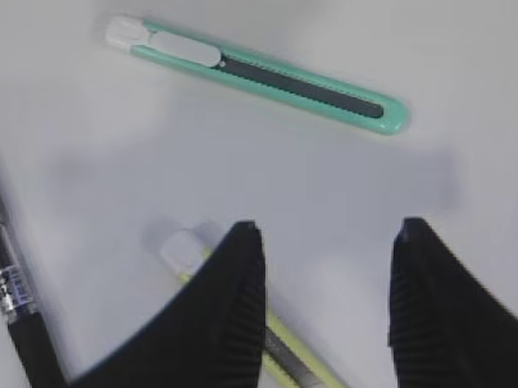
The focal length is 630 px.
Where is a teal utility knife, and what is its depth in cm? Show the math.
Location: (198, 54)
Opposite edges: (106, 26), (405, 120)
Span in the image = √((405 - 106)² + (120 - 26)²) = 313 px
Real span ≈ 12.9 cm
Distance = focal length × real span / span in the image = 630 × 12.9 / 313 = 26.0 cm
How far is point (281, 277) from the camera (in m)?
0.245
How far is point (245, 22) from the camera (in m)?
0.275
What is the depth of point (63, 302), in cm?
24.1
